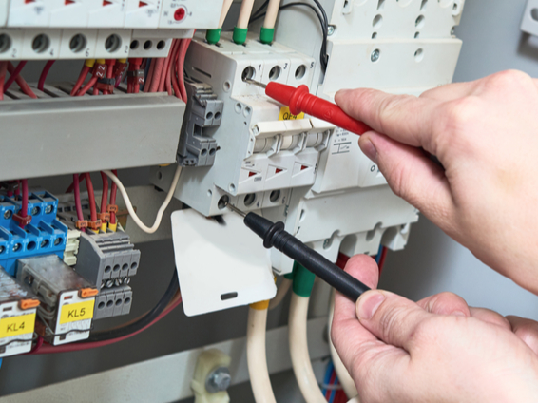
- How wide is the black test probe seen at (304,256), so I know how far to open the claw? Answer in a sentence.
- The breadth of the black test probe seen at (304,256) is about 9 millimetres.
